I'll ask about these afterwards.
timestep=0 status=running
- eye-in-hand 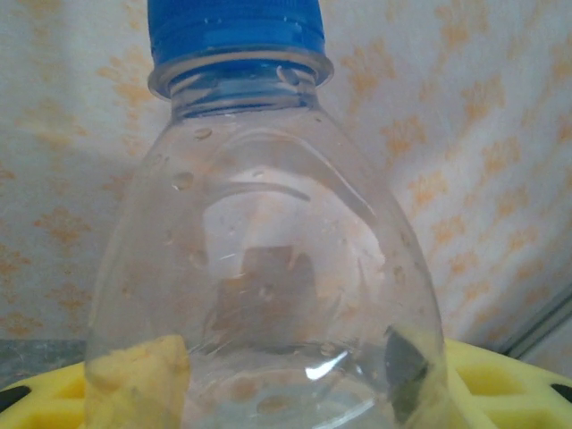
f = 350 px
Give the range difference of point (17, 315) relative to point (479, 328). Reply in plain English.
About -0.231 m.

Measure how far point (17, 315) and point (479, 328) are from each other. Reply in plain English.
Around 0.799 m.

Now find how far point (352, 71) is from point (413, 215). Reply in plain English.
~0.225 m

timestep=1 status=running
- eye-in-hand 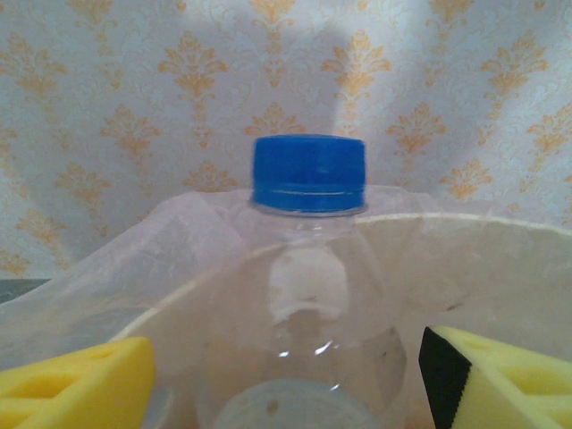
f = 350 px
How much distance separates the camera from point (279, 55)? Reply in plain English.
The camera is 0.301 m from point (279, 55).

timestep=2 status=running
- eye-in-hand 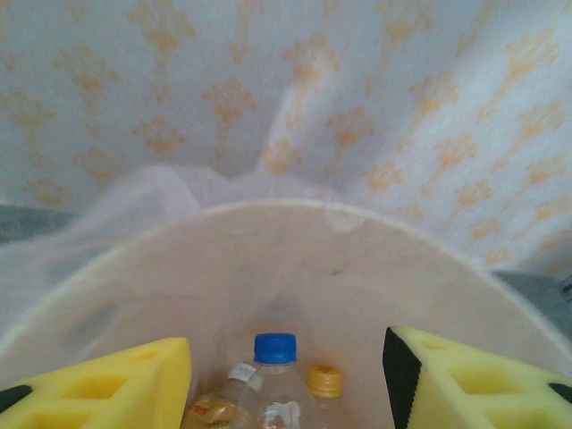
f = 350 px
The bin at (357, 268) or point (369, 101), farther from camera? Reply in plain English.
Probably point (369, 101).

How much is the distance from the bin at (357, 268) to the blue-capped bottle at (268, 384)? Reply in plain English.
0.104 m

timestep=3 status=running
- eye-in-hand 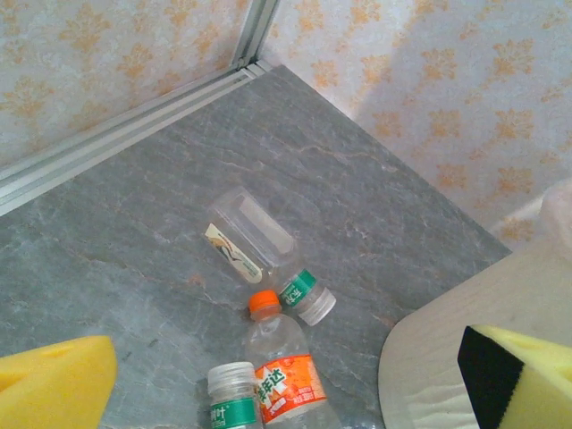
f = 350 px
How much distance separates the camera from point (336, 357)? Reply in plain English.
I'd estimate 0.381 m.

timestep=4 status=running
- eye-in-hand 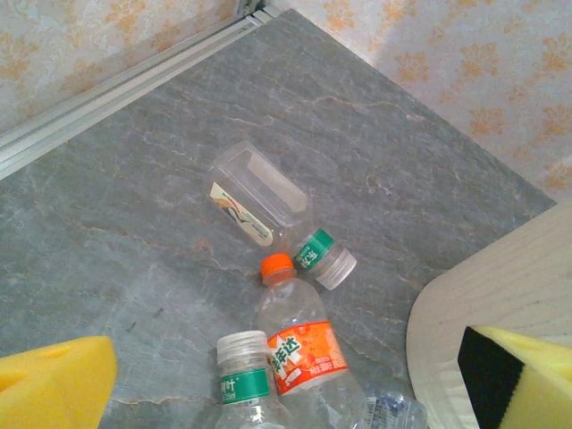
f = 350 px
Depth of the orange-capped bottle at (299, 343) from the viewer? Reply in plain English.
Close to 0.269 m.

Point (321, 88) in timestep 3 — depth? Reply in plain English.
Around 0.644 m.

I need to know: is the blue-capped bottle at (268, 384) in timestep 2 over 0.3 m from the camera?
no

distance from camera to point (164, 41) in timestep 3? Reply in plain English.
Estimated at 0.472 m.

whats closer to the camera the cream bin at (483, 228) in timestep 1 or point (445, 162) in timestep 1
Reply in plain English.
I'd say the cream bin at (483, 228) in timestep 1.

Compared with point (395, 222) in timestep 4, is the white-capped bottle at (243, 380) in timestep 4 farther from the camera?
no

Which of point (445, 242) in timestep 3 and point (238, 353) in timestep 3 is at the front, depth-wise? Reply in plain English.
Should be point (238, 353) in timestep 3.

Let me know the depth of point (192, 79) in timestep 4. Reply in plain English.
Maybe 0.436 m.

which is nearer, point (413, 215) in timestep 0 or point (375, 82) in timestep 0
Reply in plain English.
Should be point (375, 82) in timestep 0.

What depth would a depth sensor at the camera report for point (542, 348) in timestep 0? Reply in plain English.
Somewhere near 0.708 m.

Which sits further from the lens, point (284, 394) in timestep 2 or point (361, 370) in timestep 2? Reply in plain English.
point (361, 370) in timestep 2

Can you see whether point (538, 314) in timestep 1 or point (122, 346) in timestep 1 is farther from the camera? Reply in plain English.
Point (538, 314) in timestep 1 is the farther one.

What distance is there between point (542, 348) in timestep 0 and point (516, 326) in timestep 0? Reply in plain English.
About 0.061 m, straight-line.

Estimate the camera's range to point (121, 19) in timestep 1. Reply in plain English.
It's about 0.281 m away.

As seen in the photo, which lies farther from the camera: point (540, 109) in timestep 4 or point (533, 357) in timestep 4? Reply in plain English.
Point (540, 109) in timestep 4 is the more distant one.

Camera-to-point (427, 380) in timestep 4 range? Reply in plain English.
It's roughly 0.315 m from the lens.

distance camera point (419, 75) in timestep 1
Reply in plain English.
Close to 0.314 m.

